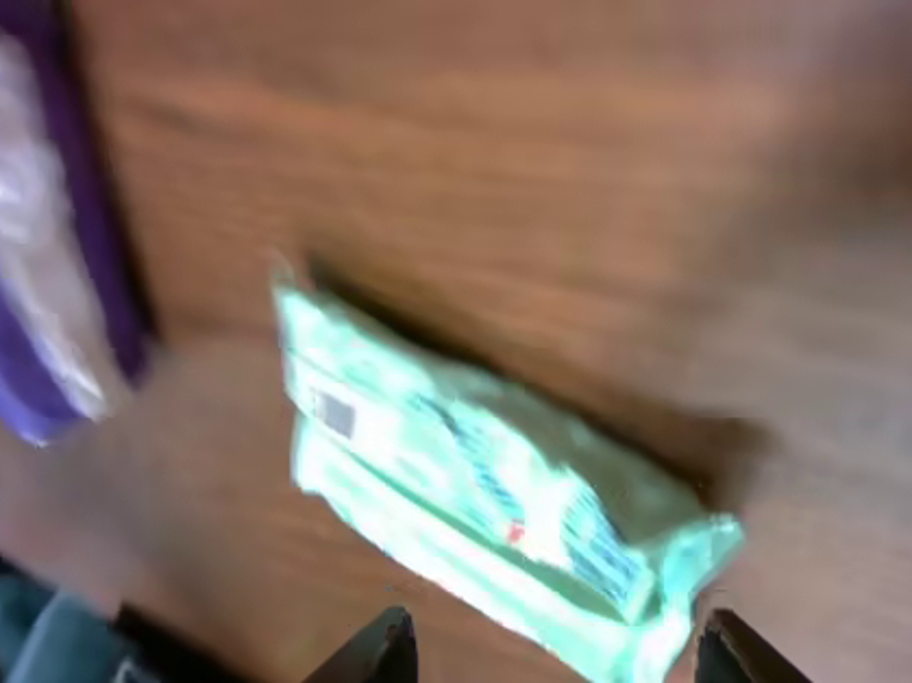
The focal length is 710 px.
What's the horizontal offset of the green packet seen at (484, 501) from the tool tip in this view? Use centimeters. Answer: left 1.6 centimeters
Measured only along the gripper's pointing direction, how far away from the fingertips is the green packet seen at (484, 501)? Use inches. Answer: approx. 2.5 inches
